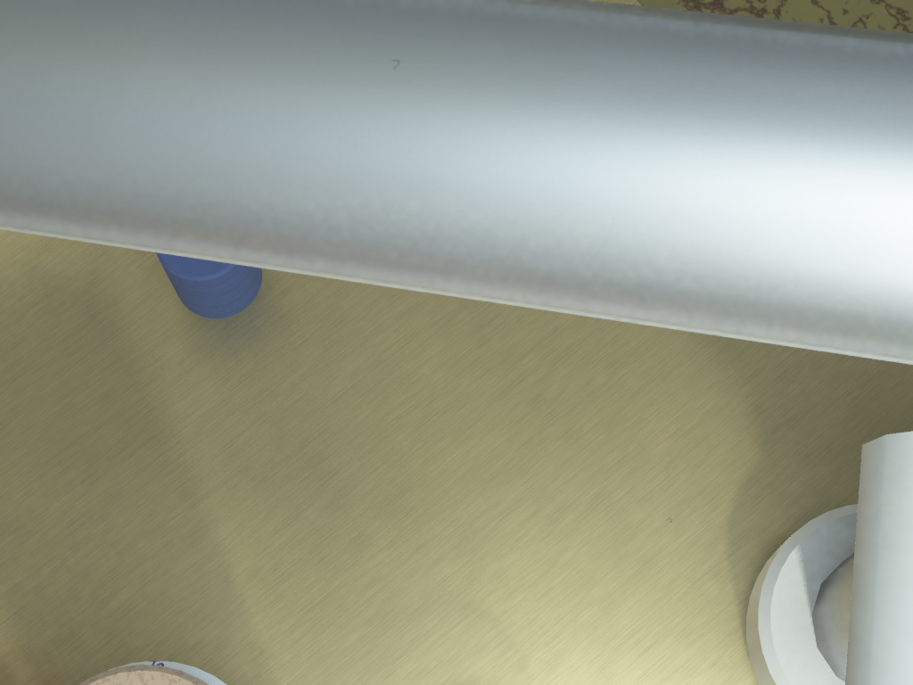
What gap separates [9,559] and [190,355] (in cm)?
11.2

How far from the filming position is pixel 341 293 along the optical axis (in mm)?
675

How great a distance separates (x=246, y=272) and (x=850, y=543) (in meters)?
0.264

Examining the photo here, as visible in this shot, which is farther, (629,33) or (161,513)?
(161,513)

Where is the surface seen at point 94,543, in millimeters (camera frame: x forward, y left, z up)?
(643, 148, -82)

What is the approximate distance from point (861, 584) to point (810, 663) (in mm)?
111

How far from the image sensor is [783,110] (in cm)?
25.0

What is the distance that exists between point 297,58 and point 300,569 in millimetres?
398

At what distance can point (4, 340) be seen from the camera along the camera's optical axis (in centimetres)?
67.0

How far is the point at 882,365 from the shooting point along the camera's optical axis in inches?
26.15

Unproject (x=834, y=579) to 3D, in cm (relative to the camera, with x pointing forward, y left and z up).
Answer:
(57.6, -13.9, -8.7)

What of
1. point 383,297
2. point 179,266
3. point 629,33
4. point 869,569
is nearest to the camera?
point 629,33

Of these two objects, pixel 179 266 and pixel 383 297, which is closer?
pixel 179 266

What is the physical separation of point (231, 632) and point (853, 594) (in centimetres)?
25.8

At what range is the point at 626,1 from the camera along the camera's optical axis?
718 millimetres

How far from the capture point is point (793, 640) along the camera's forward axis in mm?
595

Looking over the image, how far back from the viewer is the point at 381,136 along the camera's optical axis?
26.4cm

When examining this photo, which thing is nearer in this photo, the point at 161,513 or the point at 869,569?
the point at 869,569

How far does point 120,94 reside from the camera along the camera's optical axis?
0.275 m

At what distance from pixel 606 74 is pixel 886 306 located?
0.193 feet

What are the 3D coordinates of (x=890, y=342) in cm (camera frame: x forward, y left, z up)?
(25.9, -7.2, 0.0)

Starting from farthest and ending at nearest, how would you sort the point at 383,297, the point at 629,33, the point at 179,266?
the point at 383,297, the point at 179,266, the point at 629,33

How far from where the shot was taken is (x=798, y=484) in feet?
2.128
